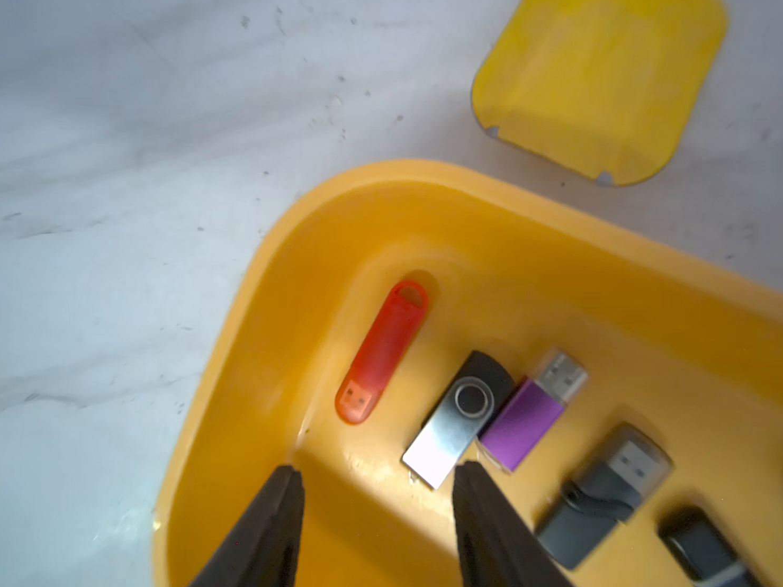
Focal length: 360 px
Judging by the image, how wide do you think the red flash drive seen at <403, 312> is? Approx. 17 millimetres
